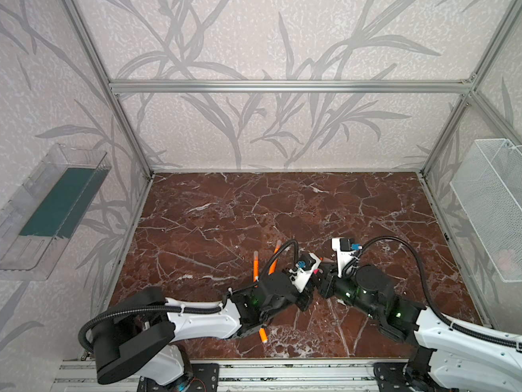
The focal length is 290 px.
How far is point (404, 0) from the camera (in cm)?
80.3
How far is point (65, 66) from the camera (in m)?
0.80
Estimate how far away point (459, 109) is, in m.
1.03
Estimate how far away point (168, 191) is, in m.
1.17
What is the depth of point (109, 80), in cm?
94.5
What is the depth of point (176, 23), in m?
0.84
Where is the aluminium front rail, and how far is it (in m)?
(240, 382), 0.761 m
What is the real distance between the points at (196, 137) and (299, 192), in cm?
46.0
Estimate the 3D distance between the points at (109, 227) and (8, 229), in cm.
38.3
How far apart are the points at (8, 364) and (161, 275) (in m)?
0.39
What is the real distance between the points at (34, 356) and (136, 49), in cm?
86.5
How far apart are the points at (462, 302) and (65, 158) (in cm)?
122.0
